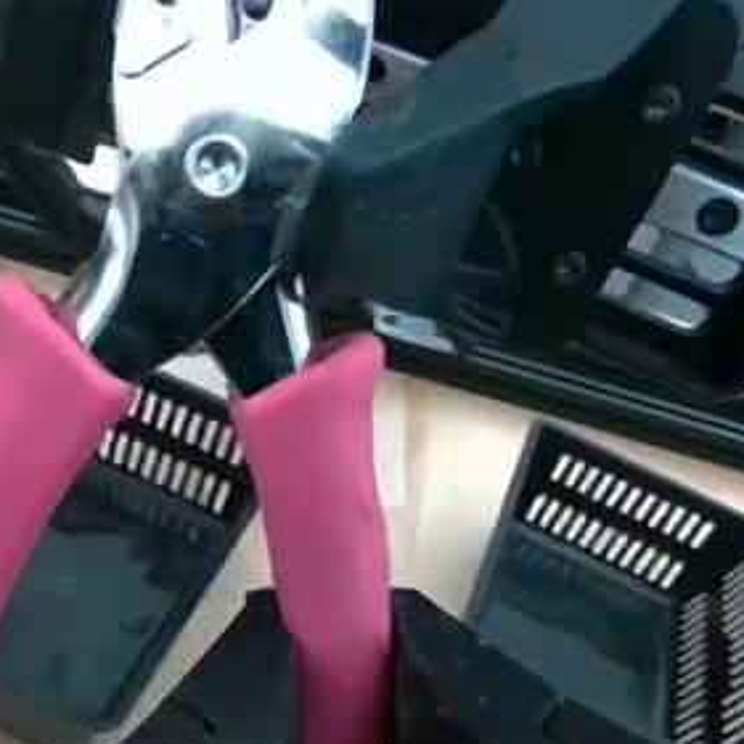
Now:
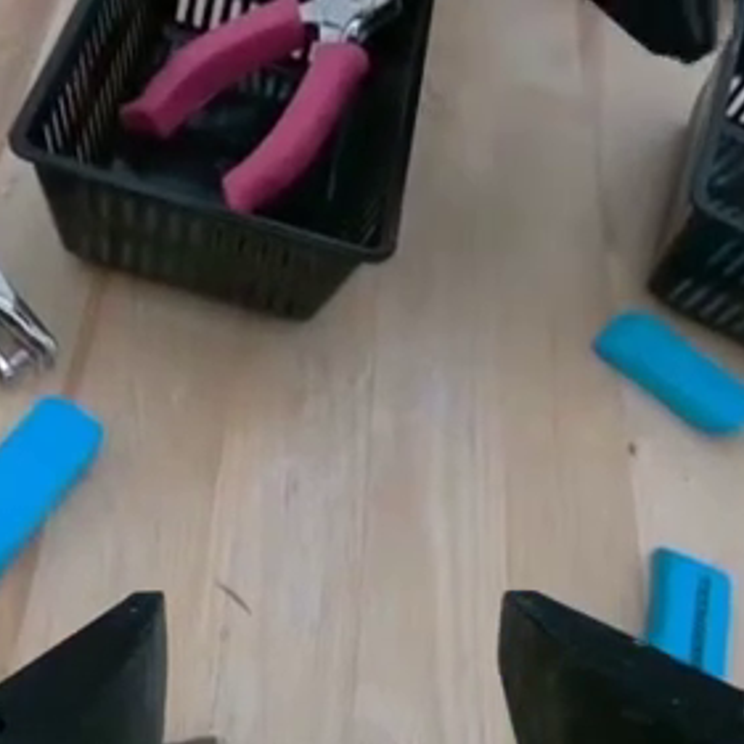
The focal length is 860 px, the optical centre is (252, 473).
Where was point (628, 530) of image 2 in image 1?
out of view
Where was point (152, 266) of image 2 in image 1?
out of view
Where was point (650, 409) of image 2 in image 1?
out of view
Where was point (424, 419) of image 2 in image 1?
out of view
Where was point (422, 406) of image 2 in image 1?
out of view
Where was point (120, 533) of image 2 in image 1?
out of view
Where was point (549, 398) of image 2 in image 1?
out of view
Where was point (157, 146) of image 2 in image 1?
out of view
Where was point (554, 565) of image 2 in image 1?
out of view
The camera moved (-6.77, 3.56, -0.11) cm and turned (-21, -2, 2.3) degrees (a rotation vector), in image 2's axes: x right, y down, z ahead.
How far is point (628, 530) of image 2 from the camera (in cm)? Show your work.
Same point in image 1: out of view, so can't triangulate
Depth ≈ 28.5 cm
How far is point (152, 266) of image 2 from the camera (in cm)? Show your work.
Same point in image 1: out of view, so can't triangulate
Depth ≈ 27.8 cm
